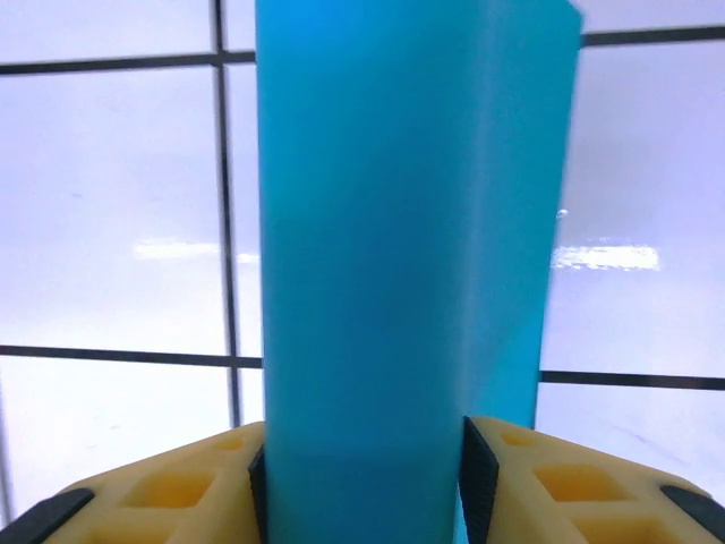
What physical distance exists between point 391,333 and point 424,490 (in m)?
0.03

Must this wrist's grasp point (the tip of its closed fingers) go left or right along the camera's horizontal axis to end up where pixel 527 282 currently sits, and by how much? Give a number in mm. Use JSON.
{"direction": "right", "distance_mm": 48}

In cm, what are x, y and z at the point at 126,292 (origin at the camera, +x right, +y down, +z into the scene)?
(-8.4, 0.6, 15.8)

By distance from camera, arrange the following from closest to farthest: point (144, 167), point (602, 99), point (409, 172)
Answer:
point (409, 172) → point (602, 99) → point (144, 167)

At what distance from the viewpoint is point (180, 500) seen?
0.07 metres

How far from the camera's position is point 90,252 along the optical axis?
0.16 meters

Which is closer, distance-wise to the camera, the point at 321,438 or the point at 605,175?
the point at 321,438

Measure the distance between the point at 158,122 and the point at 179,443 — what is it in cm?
11.4

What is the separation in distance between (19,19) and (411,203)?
16.6 centimetres

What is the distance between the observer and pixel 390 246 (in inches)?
2.49

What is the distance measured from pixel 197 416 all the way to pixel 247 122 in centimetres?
10.4

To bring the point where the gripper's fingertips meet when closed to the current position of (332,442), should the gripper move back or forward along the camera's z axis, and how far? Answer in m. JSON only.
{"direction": "back", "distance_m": 0.024}

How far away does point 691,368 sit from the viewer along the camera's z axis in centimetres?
13.5

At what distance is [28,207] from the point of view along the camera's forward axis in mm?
158

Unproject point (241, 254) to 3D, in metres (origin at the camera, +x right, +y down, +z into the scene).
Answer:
(-0.040, -0.007, 0.149)

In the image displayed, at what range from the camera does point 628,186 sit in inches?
5.11

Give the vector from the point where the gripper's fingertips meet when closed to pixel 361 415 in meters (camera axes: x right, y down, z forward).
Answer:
(-0.002, -0.013, -0.025)

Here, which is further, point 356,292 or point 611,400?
point 611,400

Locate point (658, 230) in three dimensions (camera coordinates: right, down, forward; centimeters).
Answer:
(8.7, -1.4, 13.0)

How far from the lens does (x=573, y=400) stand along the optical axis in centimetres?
14.2

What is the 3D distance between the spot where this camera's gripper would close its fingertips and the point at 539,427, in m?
0.08

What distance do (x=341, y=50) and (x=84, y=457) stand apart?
18.3cm

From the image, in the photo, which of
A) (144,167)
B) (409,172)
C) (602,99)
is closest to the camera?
(409,172)

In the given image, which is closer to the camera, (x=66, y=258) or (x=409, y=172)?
(x=409, y=172)

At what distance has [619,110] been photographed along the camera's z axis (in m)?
0.13

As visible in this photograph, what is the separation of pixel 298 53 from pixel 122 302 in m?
0.13

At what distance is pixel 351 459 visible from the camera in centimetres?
6.9
